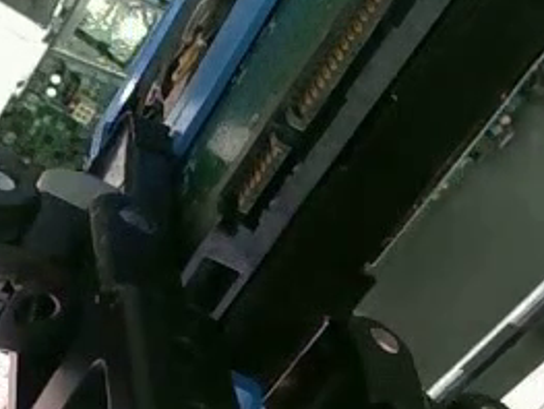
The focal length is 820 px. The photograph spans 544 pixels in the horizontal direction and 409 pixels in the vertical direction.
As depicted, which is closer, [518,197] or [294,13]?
[294,13]

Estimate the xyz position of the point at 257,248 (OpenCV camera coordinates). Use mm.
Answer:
(-2, 6, 115)

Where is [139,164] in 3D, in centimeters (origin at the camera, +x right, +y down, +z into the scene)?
(-2.2, -0.7, 13.7)

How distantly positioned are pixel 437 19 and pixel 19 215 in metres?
0.06

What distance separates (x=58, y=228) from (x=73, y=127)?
0.37 meters

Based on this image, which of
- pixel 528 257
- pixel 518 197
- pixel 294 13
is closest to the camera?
pixel 294 13

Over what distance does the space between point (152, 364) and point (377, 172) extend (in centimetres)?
4.2

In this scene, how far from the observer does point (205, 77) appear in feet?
0.49

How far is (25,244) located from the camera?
0.11 m

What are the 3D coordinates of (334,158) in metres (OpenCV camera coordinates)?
(0.008, -0.006, 0.108)

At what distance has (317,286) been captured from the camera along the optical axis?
118mm

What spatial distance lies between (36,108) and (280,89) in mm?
373

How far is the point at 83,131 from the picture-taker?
46.8 cm

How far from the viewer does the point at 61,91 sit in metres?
0.46

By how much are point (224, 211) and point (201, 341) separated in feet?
0.10

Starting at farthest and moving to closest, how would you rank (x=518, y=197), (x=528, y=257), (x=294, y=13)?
1. (x=518, y=197)
2. (x=528, y=257)
3. (x=294, y=13)

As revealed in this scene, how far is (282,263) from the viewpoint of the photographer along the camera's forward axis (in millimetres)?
115

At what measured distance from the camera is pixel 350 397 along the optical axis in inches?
4.43

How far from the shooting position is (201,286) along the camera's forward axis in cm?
12.0

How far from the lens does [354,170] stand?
109mm

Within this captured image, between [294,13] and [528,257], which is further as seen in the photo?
[528,257]

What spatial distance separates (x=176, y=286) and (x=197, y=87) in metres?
0.06
